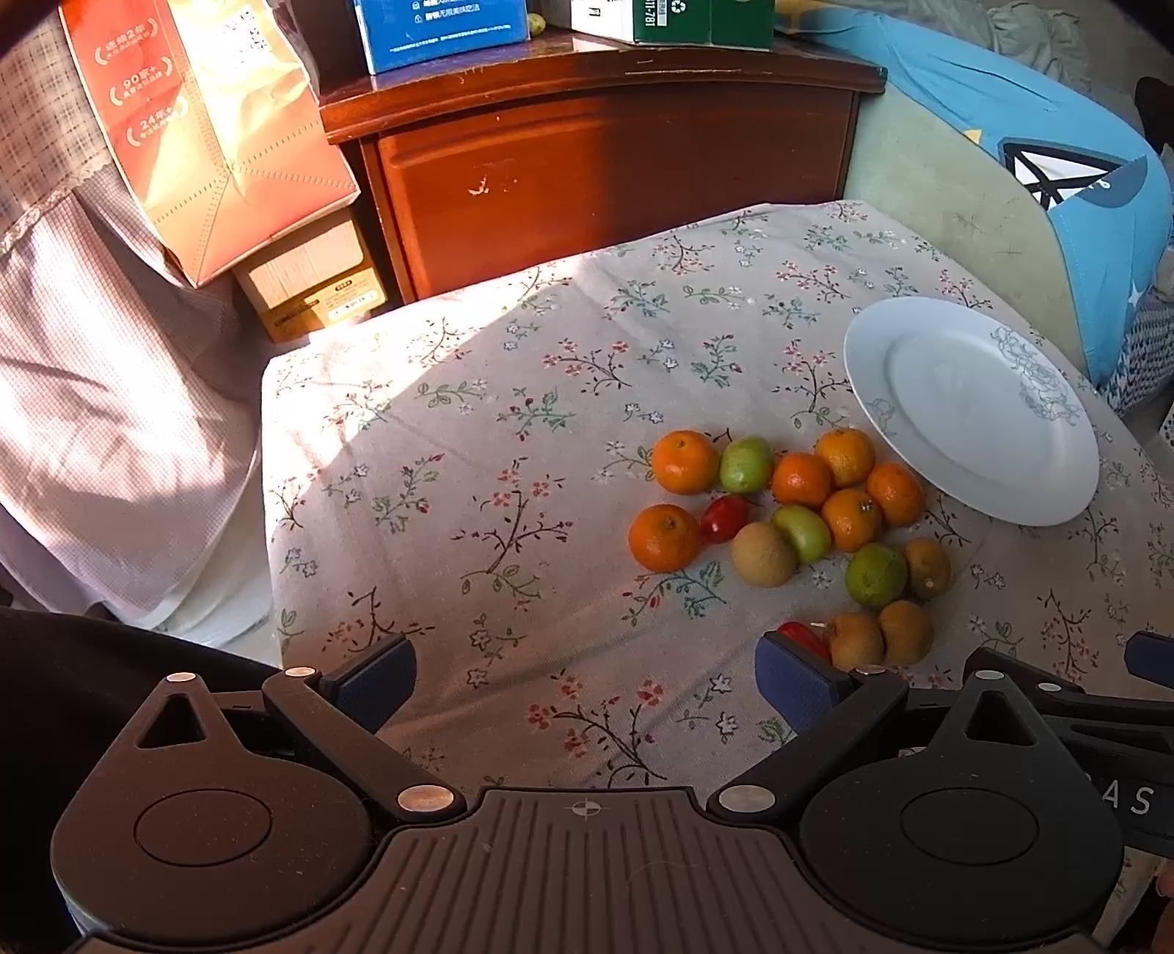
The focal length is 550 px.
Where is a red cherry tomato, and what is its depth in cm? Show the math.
Position in the image: (727, 514)
Edges: (704, 538), (744, 498)
Size in the image = √((744 - 704)² + (538 - 498)²) = 57 px
Physical size ≈ 2.7 cm
Distance from the camera = focal length × physical size / size in the image = 550 × 2.7 / 57 = 26.1 cm
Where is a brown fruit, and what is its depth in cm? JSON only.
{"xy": [907, 627], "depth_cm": 20.0}
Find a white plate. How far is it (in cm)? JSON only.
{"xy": [960, 392], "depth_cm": 30.2}
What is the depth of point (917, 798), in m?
0.054
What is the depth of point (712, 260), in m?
0.400
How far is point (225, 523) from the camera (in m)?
0.488
